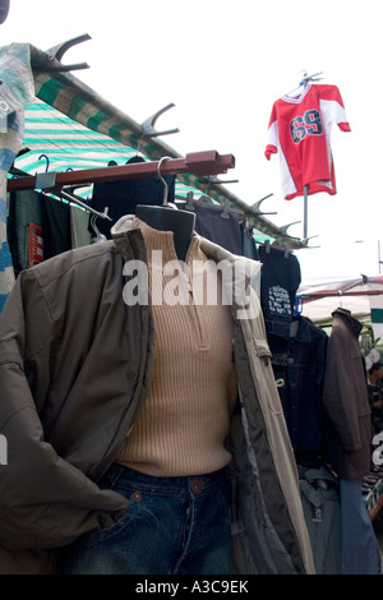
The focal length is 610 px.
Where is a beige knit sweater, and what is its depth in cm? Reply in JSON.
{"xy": [184, 370], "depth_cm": 136.0}
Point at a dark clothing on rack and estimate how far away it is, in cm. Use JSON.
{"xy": [347, 397], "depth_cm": 266.9}
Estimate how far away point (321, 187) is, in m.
3.667
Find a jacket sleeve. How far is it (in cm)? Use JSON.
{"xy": [342, 391], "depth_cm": 267.8}
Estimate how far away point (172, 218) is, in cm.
148.3
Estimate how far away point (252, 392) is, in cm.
138.7
